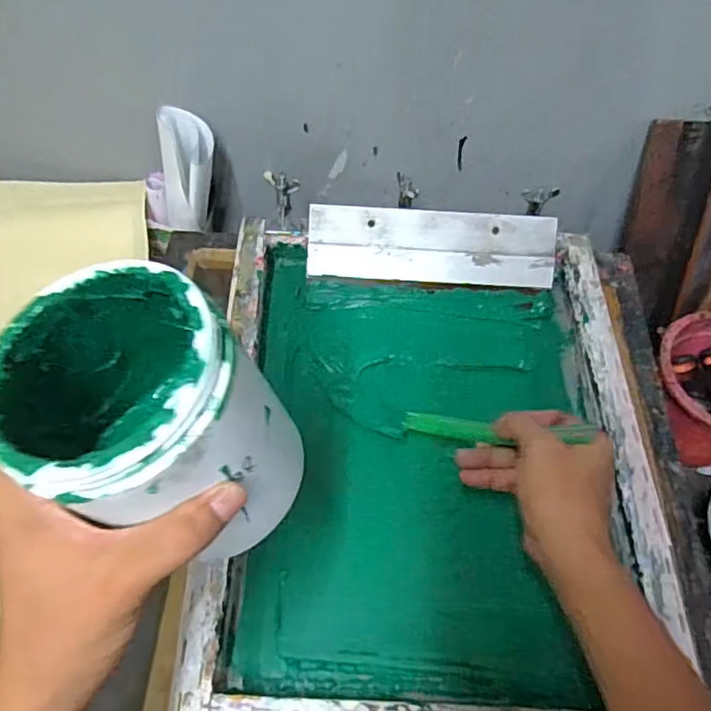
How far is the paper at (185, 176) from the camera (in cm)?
69.8
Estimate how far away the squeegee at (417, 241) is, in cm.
60.5
